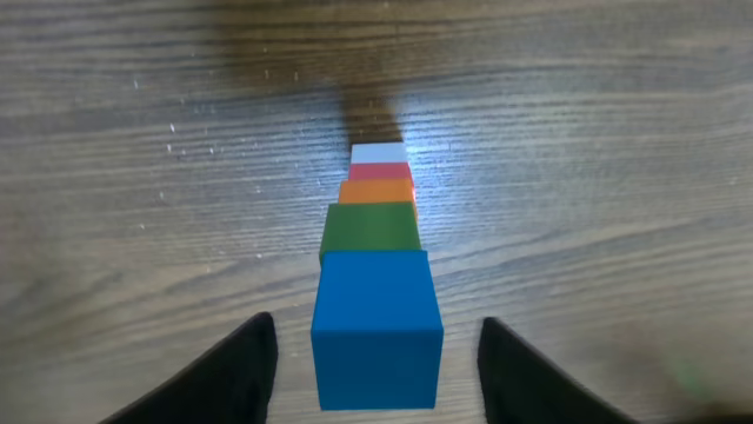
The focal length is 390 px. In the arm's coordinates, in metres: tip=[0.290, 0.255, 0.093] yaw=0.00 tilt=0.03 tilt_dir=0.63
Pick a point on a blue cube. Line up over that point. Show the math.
Blue cube: at (378, 330)
Spot straight below the gripper: (375, 334)
Gap right in the image ≈ -0.001 m
Gap up in the image ≈ 0.018 m
Image right, in the arm's axes = (cos(yaw), sin(yaw)) = (cos(0.00), sin(0.00)) = (1.000, 0.000)
Image up, in the arm's axes = (-sin(yaw), cos(yaw)) = (0.000, 1.000)
Move = gap right × image right + gap up × image up = -0.001 × (1.000, 0.000) + 0.018 × (0.000, 1.000) = (-0.001, 0.018) m
Target = tip + move = (0.290, 0.255) + (-0.001, 0.018) = (0.289, 0.273) m
Length of the move = √((-0.001)² + 0.018²) = 0.018 m
Lined up before the move (within 0.02 m)? 0.018 < 0.02, so yes
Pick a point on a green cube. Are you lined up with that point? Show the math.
Green cube: at (367, 225)
Spot straight below the gripper: (375, 334)
Gap right in the image ≈ -0.003 m
Gap up in the image ≈ 0.021 m
Image right, in the arm's axes = (cos(yaw), sin(yaw)) = (cos(0.00), sin(0.00)) = (1.000, 0.000)
Image up, in the arm's axes = (-sin(yaw), cos(yaw)) = (0.000, 1.000)
Move = gap right × image right + gap up × image up = -0.003 × (1.000, 0.000) + 0.021 × (0.000, 1.000) = (-0.003, 0.021) m
Target = tip + move = (0.290, 0.255) + (-0.003, 0.021) = (0.287, 0.276) m
Length of the move = √((-0.003)² + 0.021²) = 0.021 m
Lined up (within 0.02 m)? 0.021 ≥ 0.02, so no
